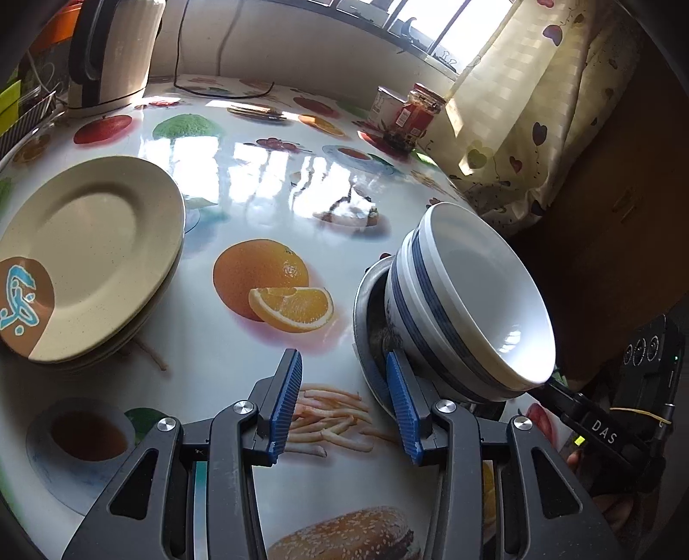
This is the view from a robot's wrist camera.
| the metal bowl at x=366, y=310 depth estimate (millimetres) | 135 |
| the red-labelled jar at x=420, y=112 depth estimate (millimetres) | 368 |
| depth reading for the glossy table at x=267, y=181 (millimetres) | 223 |
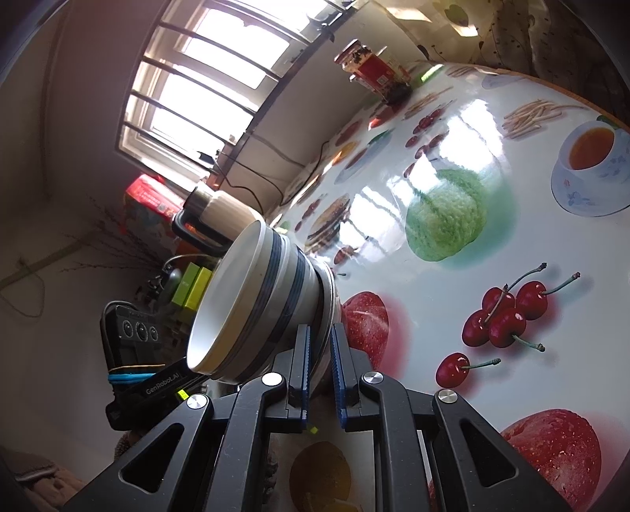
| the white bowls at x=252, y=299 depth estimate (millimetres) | 113 |
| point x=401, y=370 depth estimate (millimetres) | 123 |
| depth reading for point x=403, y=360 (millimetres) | 126 |
